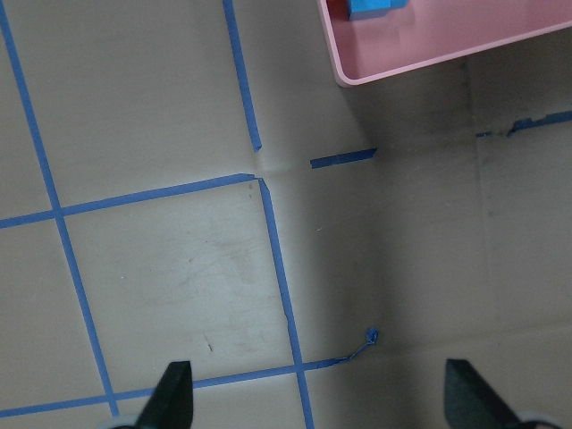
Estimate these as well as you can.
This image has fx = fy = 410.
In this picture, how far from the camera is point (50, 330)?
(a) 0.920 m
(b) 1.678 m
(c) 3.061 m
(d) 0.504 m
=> d
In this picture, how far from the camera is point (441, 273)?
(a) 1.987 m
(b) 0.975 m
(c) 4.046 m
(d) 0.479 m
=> d
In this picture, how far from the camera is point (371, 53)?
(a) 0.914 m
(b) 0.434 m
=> b
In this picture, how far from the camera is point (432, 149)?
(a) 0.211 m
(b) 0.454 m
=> b
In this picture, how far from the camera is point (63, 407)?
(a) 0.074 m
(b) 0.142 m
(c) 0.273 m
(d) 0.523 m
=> d
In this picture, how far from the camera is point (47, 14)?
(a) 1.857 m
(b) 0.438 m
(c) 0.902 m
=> b
